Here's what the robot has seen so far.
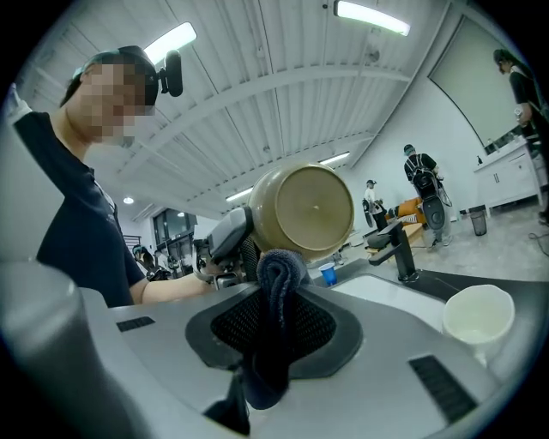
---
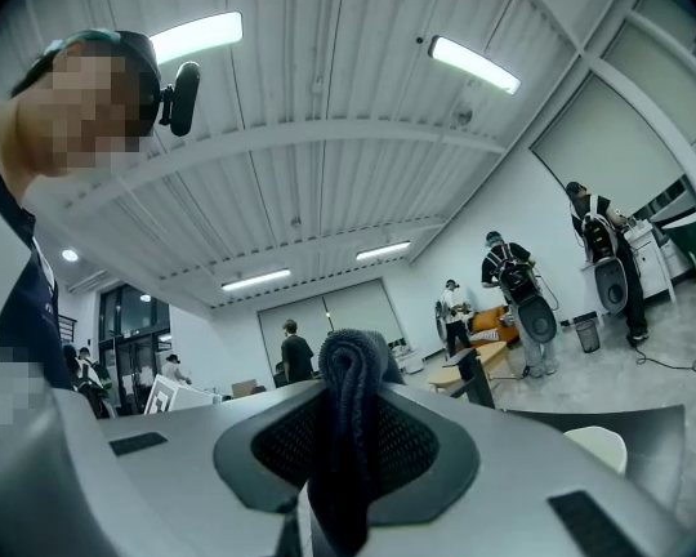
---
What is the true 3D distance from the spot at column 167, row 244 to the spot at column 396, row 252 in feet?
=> Somewhere around 15 ft.
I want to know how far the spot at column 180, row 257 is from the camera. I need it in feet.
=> It's 8 ft away.
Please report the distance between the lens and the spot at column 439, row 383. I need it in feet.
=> The spot at column 439, row 383 sits about 5 ft away.
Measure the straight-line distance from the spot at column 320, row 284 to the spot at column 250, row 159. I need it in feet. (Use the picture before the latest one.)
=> roughly 9 ft
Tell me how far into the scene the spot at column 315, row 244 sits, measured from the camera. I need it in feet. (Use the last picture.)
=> It's about 11 ft away.
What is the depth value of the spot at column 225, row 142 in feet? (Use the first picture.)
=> Its depth is about 7 ft.
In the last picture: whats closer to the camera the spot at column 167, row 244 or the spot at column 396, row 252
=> It's the spot at column 167, row 244.
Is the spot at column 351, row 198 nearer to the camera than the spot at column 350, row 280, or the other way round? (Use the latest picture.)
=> Closer: the spot at column 351, row 198
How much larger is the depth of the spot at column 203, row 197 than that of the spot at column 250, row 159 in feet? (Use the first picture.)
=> 2 ft more distance.
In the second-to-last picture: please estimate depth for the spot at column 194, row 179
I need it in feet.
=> 8 ft or so.
